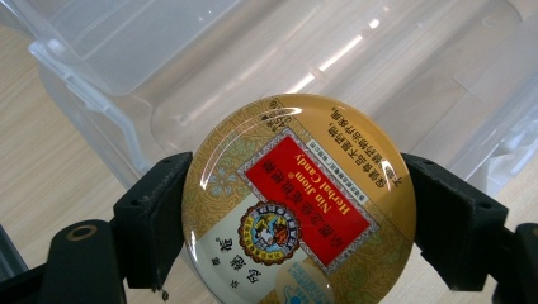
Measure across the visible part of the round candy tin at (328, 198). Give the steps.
Actual size: about 6.7 cm
Edges: (183, 200), (414, 198)
Size in pixels = sqrt((414 - 183)^2 + (200 - 198)^2) = 231 px
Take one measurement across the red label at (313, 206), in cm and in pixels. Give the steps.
Actual size: about 3.4 cm
Edges: (267, 154), (348, 245)
Size in pixels = sqrt((348 - 267)^2 + (245 - 154)^2) = 122 px
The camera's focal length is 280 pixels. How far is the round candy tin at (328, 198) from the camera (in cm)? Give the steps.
Distance from the camera = focal length * actual size / size in pixels = 280 * 6.7 / 231 = 8.1 cm
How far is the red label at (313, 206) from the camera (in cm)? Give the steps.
Distance from the camera = focal length * actual size / size in pixels = 280 * 3.4 / 122 = 7.8 cm
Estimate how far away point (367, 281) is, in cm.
7.6
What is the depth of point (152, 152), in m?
0.23
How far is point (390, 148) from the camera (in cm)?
8.1
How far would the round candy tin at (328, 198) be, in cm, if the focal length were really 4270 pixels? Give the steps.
Distance from the camera = focal length * actual size / size in pixels = 4270 * 6.7 / 231 = 123.8 cm
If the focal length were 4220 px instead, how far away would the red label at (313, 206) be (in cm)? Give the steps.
Distance from the camera = focal length * actual size / size in pixels = 4220 * 3.4 / 122 = 117.6 cm
